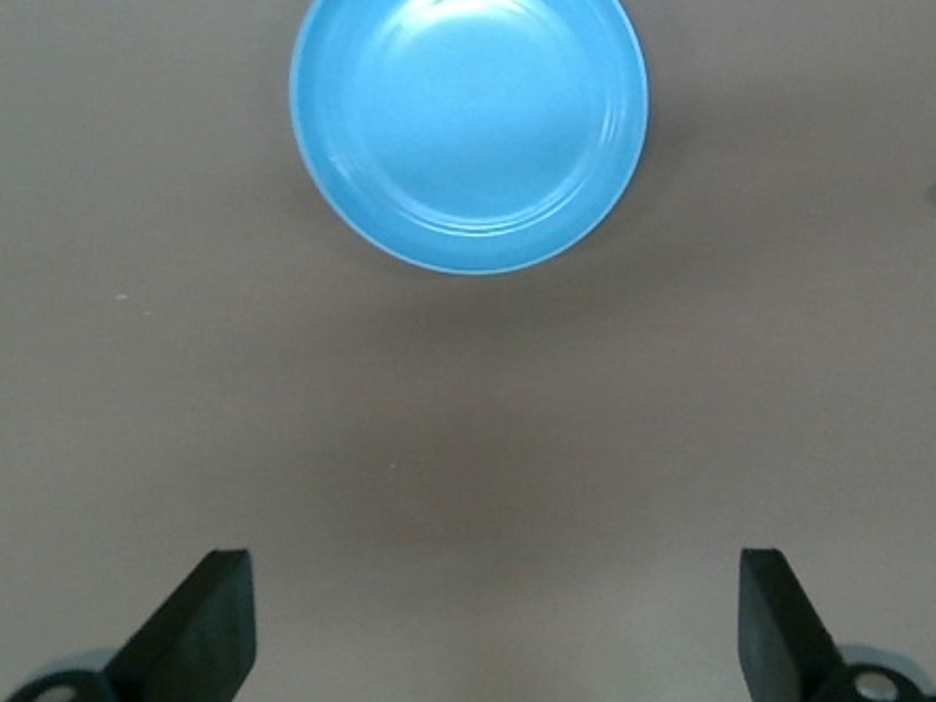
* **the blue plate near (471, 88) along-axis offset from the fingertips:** 32 cm
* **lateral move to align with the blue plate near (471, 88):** 4 cm to the left
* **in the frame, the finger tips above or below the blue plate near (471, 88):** below
